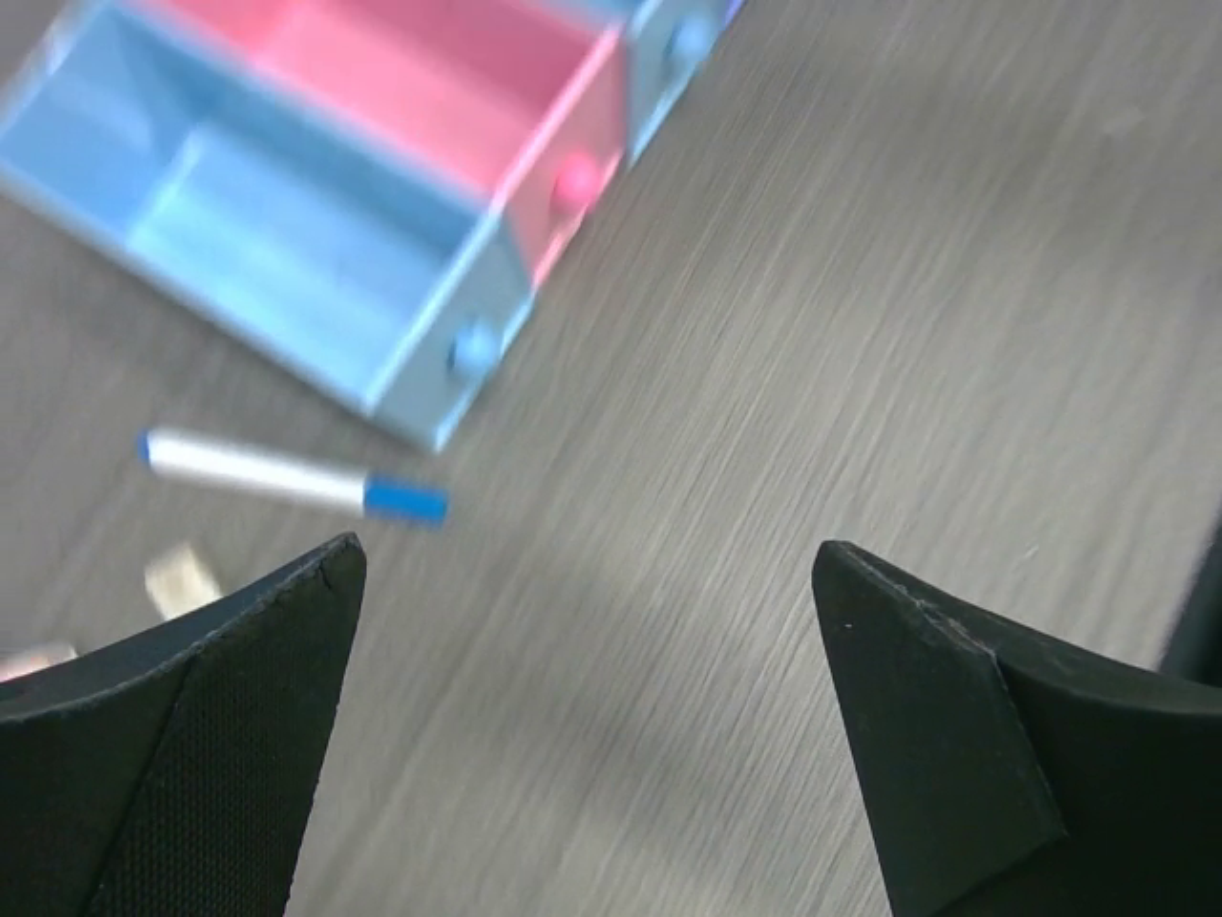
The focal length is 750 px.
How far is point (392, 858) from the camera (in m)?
0.264
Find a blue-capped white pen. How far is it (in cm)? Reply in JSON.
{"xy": [176, 453], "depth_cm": 28.4}
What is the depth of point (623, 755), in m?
0.271
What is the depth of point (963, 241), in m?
0.308
